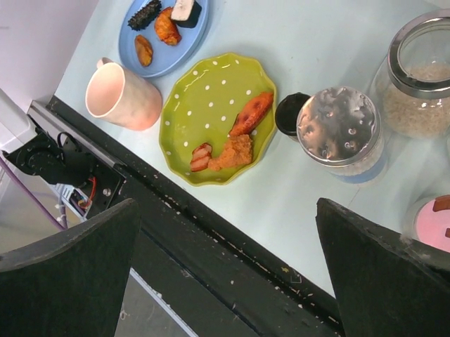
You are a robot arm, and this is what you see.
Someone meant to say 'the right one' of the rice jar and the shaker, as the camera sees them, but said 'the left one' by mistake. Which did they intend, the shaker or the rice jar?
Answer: the rice jar
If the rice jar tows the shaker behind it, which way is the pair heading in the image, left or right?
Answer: right
